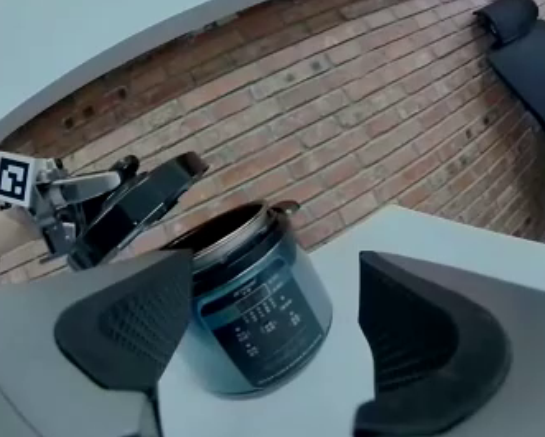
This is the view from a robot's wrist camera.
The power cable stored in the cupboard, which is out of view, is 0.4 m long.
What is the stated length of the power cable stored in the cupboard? The stated length of the power cable is 0.4 m.
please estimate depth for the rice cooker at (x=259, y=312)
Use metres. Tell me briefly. About 0.284 m.
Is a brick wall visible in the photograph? Yes, it is.
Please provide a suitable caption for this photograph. A robot gripper faces an open electric cooker on a white surface near a brick wall.
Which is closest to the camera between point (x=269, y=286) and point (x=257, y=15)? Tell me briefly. Looks like point (x=269, y=286).
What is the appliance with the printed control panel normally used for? It is normally used for cooking food.
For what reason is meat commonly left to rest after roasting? Meat is rested so that it retains more of its juices when it is carved.
